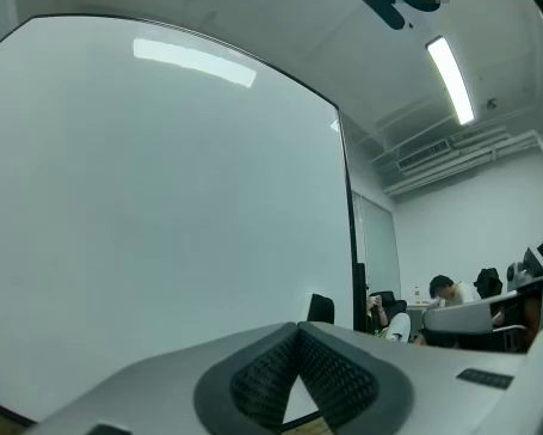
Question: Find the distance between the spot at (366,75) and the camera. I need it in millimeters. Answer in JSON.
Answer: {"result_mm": 1775}

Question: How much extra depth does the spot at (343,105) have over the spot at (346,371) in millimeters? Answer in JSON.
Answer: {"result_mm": 2181}

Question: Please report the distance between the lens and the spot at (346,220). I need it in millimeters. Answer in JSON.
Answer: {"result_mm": 415}

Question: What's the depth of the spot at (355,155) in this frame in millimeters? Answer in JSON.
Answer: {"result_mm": 2781}

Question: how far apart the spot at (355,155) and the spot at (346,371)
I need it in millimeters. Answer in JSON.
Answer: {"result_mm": 3248}

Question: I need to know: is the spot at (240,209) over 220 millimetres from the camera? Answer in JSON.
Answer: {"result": true}

